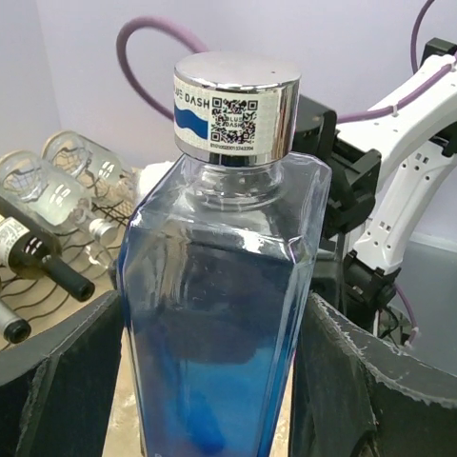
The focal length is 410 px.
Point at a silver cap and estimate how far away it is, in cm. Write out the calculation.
Position in the image: (234, 86)
Opposite edges: (176, 102), (294, 116)
Size in pixels = √((294 - 176)² + (116 - 102)²) = 119 px
True size ≈ 2.9 cm
Distance = focal length × true size / size in pixels = 410 × 2.9 / 119 = 10.0 cm
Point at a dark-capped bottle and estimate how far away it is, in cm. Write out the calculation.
Position in the image: (27, 248)
Opposite edges: (5, 264), (36, 222)
Size in pixels = √((36 - 5)² + (264 - 222)²) = 52 px
True size ≈ 6.8 cm
Distance = focal length × true size / size in pixels = 410 × 6.8 / 52 = 53.6 cm
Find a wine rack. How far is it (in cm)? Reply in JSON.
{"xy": [35, 299], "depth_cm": 68.6}
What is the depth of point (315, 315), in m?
0.12
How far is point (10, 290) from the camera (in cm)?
69.2
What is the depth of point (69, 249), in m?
0.71
